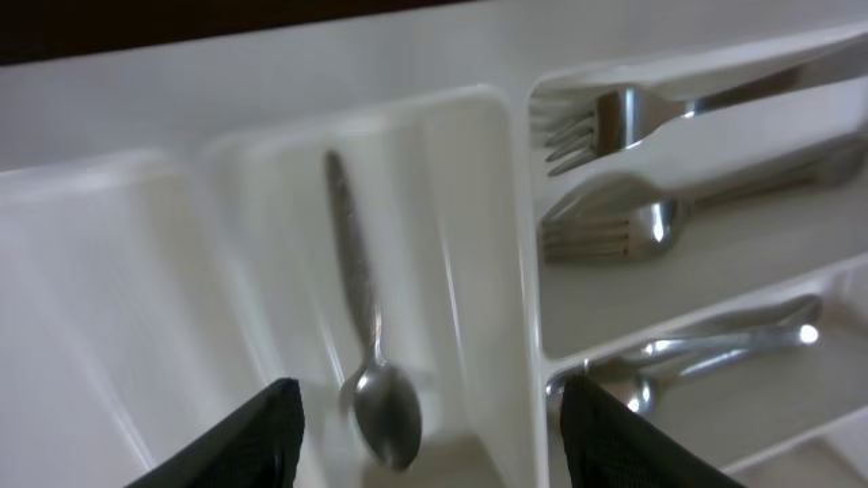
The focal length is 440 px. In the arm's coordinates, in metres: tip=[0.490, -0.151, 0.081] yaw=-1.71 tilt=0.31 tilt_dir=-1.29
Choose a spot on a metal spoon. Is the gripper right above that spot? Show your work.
Metal spoon: at (387, 408)
Spot straight below the gripper: (368, 256)
Offset right in the image ≈ 0.004 m
Offset up in the image ≈ -0.074 m
Image right, in the arm's axes = (cos(yaw), sin(yaw)) = (cos(-1.71), sin(-1.71)) = (-0.139, -0.990)
Image up, in the arm's axes = (-sin(yaw), cos(yaw)) = (0.990, -0.139)
Move = offset right × image right + offset up × image up = 0.004 × (-0.139, -0.990) + (-0.074) × (0.990, -0.139) = (-0.074, 0.006) m
Target = tip + move = (0.490, -0.151) + (-0.074, 0.006) = (0.416, -0.145) m
Length of the move = √((-0.074)² + 0.006²) = 0.074 m
Lined up (within 0.02 m)? 0.074 ≥ 0.02, so no
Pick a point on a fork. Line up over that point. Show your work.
Fork: at (604, 128)
Spot straight below the gripper: (368, 256)
Offset right in the image ≈ 0.097 m
Offset up in the image ≈ 0.050 m
Image right, in the arm's axes = (cos(yaw), sin(yaw)) = (cos(-1.71), sin(-1.71)) = (-0.139, -0.990)
Image up, in the arm's axes = (-sin(yaw), cos(yaw)) = (0.990, -0.139)
Move = offset right × image right + offset up × image up = 0.097 × (-0.139, -0.990) + 0.050 × (0.990, -0.139) = (0.036, -0.103) m
Target = tip + move = (0.490, -0.151) + (0.036, -0.103) = (0.526, -0.254) m
Length of the move = √(0.036² + (-0.103)²) = 0.109 m
Lined up before moving (within 0.02 m)? 0.109 ≥ 0.02, so no
